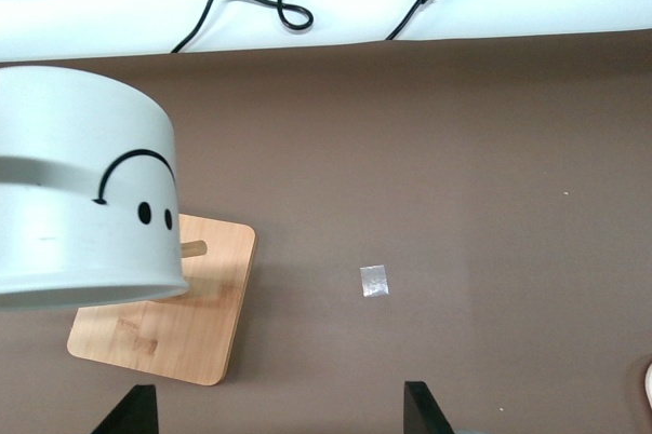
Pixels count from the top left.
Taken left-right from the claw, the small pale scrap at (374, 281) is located 7 centimeters right.
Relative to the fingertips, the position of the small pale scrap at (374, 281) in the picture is higher.
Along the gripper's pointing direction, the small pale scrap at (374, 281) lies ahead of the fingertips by 25 centimeters.
